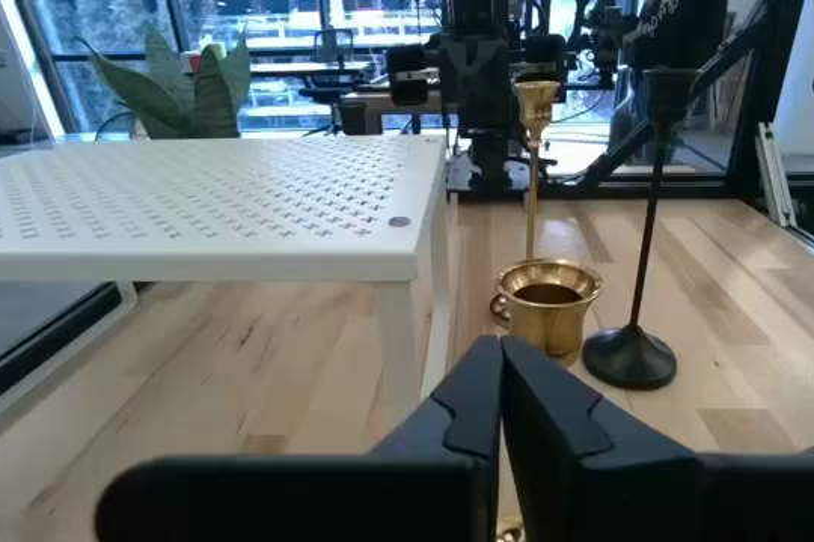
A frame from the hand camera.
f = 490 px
What's the approach-axis offset to the black holder at [629, 359] from the fingertips? No need to be exact. Looks like 22cm.
How far do the fingertips need to slide left or right to match up with the black holder at [629, 359]? No need to be exact. 12cm to the right.
